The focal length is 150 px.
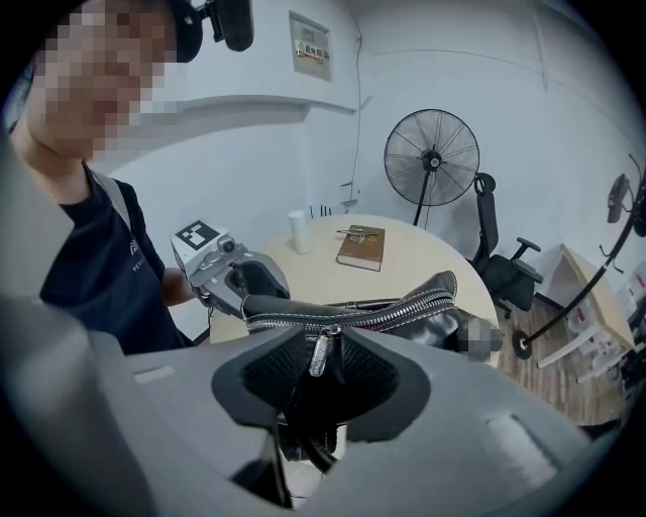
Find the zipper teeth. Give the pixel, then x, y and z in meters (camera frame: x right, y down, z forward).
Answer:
(394, 316), at (0.054, 0.049, 0.107)

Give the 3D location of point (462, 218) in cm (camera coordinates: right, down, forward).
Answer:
(143.9, -36.1, 123.5)

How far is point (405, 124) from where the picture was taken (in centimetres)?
82.8

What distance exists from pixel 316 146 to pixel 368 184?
2.450 feet

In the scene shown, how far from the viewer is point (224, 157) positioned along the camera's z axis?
29.01 inches

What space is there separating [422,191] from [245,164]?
1.398m

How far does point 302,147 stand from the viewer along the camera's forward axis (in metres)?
1.107

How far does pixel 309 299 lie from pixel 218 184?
2.910 feet

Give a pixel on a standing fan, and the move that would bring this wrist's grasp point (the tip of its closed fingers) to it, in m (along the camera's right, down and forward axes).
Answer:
(431,161), offset (0.807, -0.740, 0.785)

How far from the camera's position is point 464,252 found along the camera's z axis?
4.580ft

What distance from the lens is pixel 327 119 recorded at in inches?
42.71

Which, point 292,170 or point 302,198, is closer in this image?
point 292,170

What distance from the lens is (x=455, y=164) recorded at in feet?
2.784

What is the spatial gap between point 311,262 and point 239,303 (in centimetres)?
42.6

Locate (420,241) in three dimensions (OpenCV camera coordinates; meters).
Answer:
(0.446, -0.054, 0.635)

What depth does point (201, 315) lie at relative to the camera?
98.3 cm

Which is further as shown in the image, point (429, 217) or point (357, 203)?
point (357, 203)

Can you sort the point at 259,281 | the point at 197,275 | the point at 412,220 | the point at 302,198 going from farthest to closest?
the point at 412,220 > the point at 302,198 > the point at 259,281 > the point at 197,275

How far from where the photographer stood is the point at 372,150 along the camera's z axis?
1.375 metres
